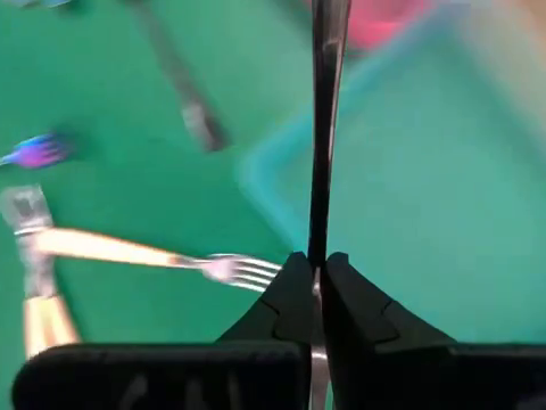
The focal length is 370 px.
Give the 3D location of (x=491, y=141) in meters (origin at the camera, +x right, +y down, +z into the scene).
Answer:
(0.168, -0.048, 0.277)

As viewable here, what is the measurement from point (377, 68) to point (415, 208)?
11.3cm

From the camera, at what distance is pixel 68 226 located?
310 mm

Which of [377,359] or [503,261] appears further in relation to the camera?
[503,261]

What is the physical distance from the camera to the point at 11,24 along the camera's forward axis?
0.311 m

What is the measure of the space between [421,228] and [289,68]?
16.2cm

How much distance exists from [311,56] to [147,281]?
0.224m

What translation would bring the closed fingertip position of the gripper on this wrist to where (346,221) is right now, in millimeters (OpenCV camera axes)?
(45, -6, 180)

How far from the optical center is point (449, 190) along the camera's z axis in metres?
0.282

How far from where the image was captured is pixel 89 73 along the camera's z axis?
1.005ft

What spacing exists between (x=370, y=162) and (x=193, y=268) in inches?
6.46

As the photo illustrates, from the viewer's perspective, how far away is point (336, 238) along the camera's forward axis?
0.951 ft

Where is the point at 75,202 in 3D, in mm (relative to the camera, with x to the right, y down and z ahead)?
(-165, -2, 310)

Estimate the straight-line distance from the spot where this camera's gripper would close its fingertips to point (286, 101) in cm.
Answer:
20.8

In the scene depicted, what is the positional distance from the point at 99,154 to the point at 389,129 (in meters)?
0.236

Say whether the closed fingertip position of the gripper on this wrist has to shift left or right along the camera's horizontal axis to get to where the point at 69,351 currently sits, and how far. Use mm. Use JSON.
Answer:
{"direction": "left", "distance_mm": 33}

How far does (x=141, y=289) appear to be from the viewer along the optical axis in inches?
12.00

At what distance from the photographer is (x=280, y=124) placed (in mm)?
292

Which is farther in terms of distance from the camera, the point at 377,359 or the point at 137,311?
the point at 137,311

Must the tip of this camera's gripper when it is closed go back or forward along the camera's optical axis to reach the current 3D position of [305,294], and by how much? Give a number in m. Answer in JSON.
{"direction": "back", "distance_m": 0.032}

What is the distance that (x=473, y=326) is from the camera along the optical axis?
28.1 centimetres

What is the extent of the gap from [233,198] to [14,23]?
238 millimetres

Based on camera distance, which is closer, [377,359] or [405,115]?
[377,359]

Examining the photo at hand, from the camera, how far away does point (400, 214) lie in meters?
0.285

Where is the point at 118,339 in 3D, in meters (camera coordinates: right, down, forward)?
(-0.128, 0.112, 0.308)
